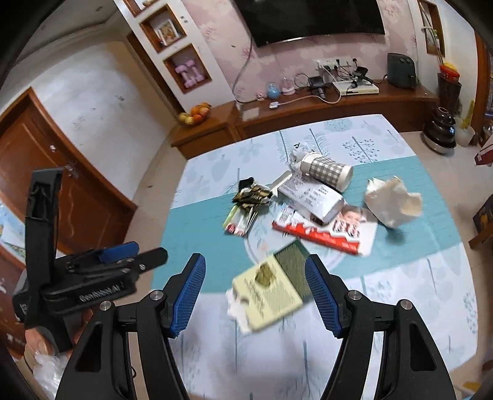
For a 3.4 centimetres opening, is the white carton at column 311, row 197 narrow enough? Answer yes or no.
no
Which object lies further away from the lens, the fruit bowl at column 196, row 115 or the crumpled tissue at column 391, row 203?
fruit bowl
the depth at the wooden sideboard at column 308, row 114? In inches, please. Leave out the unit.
47.5
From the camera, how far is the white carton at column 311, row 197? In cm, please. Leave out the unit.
32.4
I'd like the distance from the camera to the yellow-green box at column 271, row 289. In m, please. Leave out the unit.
0.268
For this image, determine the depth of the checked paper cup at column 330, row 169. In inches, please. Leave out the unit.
12.5
